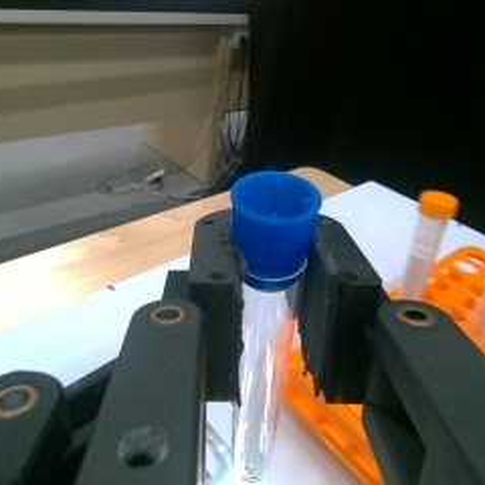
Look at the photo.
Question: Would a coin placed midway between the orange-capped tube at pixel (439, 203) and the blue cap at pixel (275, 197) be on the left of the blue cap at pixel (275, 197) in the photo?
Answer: No.

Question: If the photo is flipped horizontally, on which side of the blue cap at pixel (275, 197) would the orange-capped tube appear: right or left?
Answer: Left.

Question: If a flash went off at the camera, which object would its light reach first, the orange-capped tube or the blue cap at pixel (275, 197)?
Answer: The blue cap.

